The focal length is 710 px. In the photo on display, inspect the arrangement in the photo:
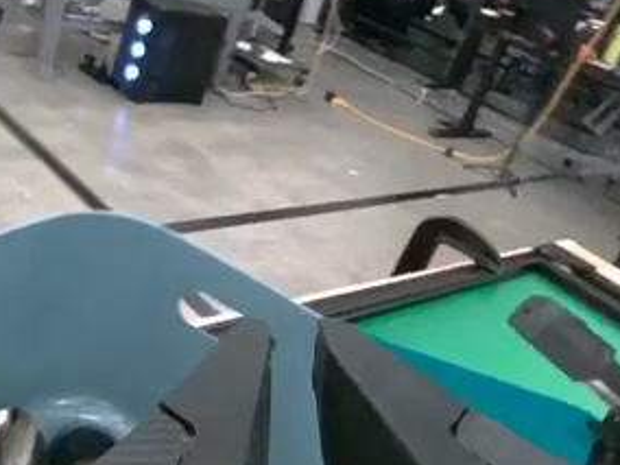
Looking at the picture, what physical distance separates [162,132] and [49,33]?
65.2 cm

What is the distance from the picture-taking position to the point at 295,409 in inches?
13.08

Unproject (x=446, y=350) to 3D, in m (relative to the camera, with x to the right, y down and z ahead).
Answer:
(0.113, 0.100, 0.618)

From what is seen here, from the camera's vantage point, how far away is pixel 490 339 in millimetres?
662

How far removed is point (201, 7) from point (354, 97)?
152.5cm

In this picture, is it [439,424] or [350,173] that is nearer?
[439,424]

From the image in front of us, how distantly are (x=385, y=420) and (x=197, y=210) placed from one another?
2425 millimetres

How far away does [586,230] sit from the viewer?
3753mm

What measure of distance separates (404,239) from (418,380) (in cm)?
280.7

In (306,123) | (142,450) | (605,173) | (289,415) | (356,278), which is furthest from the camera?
(605,173)

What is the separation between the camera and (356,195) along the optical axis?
3.102m

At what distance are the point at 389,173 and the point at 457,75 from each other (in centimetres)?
184.6

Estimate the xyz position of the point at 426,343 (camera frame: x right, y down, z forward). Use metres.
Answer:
(0.097, 0.094, 0.617)

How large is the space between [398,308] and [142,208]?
5.940ft

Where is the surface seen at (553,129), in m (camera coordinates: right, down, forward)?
(1.521, -0.651, 4.683)

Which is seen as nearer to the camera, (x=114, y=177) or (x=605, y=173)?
(x=114, y=177)

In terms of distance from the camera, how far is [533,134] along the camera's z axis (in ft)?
15.414

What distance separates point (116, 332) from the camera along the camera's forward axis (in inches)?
14.24

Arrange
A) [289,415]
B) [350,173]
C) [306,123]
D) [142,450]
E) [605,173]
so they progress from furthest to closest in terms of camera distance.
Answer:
[605,173]
[306,123]
[350,173]
[289,415]
[142,450]

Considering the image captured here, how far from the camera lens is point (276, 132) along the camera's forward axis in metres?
3.470

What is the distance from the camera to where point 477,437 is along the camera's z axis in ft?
0.231

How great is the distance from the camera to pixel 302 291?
2.226 metres

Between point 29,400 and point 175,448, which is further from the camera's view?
point 29,400
